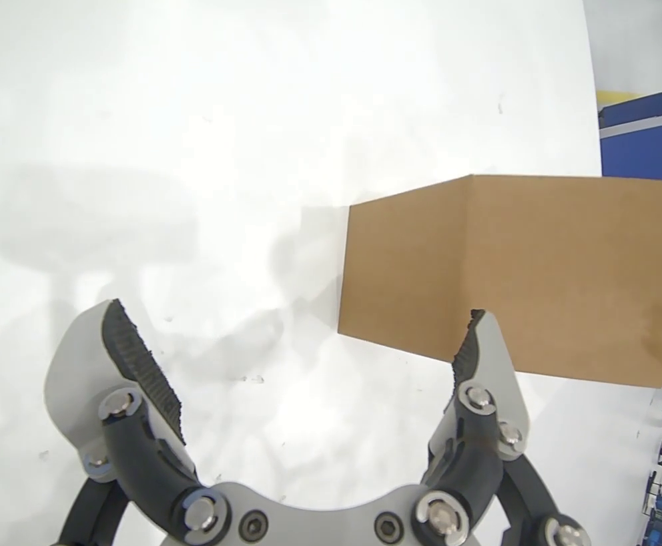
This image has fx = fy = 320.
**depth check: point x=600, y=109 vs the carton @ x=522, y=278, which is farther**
point x=600, y=109

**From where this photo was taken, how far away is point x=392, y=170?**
0.224 m

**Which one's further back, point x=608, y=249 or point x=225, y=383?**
point x=225, y=383

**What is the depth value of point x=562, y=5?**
0.395 m

